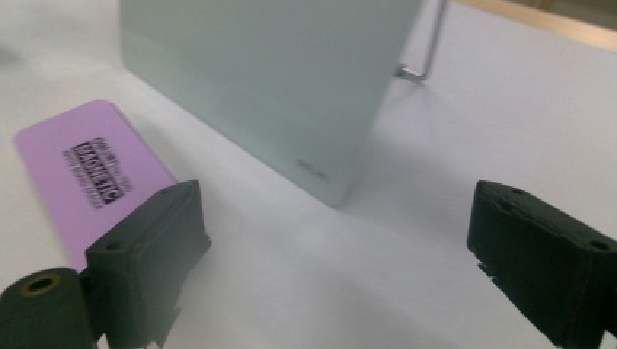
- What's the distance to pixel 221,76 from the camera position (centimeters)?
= 19
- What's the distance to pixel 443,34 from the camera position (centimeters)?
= 30
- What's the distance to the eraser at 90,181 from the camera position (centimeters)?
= 14
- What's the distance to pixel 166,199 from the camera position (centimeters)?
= 8
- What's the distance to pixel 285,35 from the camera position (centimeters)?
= 15
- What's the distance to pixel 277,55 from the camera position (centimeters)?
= 16
